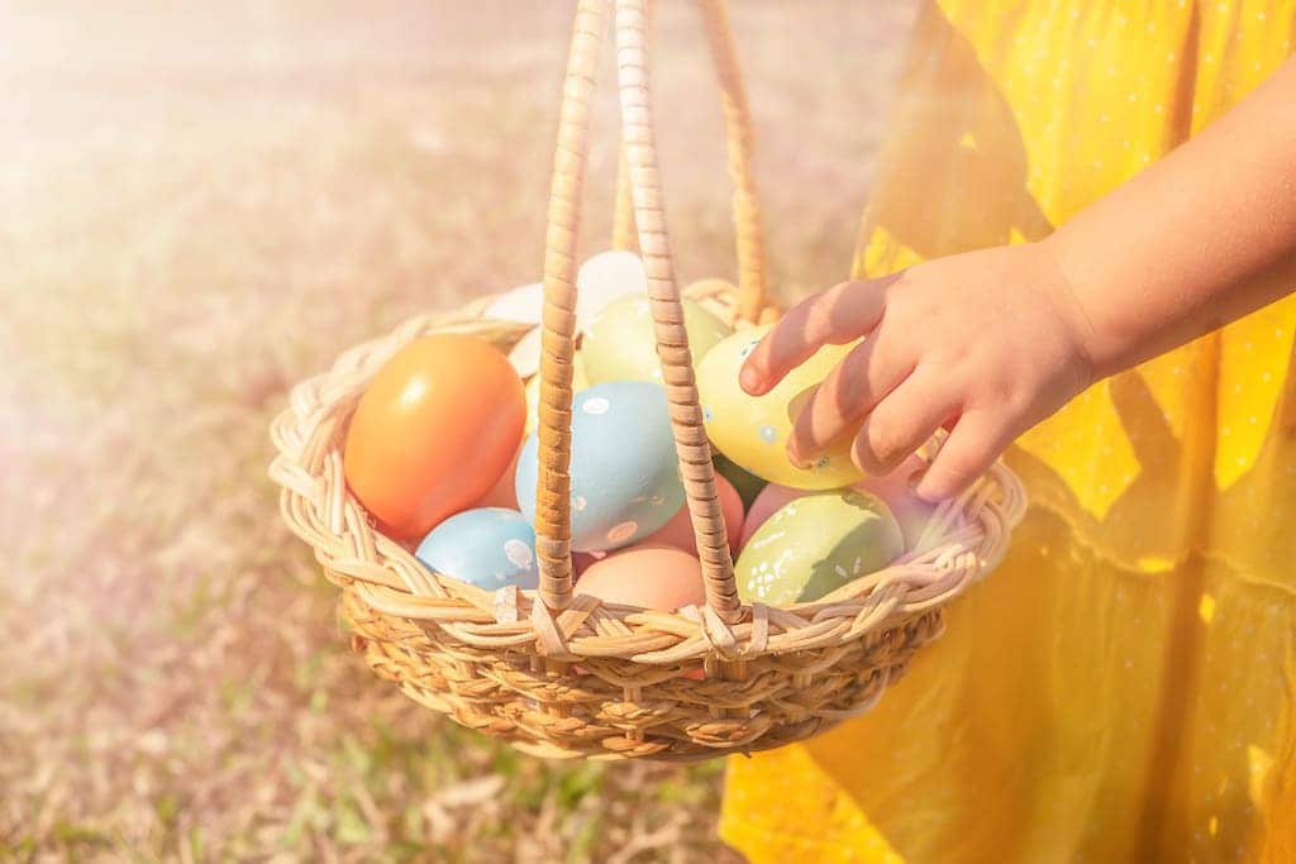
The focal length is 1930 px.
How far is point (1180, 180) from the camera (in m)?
0.456
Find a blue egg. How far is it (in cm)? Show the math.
Location: (614, 466)
Endpoints: (591, 550), (638, 381)
Size in the image = sqrt((638 - 591)^2 + (550 - 381)^2) = 175 px
Physical size ≈ 5.0 cm
Distance from the camera = focal length * physical size / size in the image = 1930 * 5.0 / 175 = 55.1 cm
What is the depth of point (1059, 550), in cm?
58.8
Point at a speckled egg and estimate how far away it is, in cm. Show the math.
Location: (768, 415)
Endpoints: (709, 352), (835, 487)
Size in the image = sqrt((835 - 709)^2 + (487 - 352)^2) = 185 px
Physical size ≈ 5.3 cm
Distance from the camera = focal length * physical size / size in the image = 1930 * 5.3 / 185 = 55.3 cm
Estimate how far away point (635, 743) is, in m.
0.499
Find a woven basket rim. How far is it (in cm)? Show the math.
Location: (591, 616)
Endpoints: (270, 472), (954, 596)
Size in the image = sqrt((954 - 270)^2 + (596 - 472)^2) = 695 px
Physical size ≈ 18.0 cm
Distance from the camera = focal length * physical size / size in the image = 1930 * 18.0 / 695 = 50.0 cm
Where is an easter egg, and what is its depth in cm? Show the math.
Location: (433, 433)
Endpoints: (376, 519), (490, 344)
Size in the image = sqrt((490 - 376)^2 + (519 - 344)^2) = 209 px
Physical size ≈ 6.2 cm
Distance from the camera = focal length * physical size / size in the image = 1930 * 6.2 / 209 = 57.3 cm
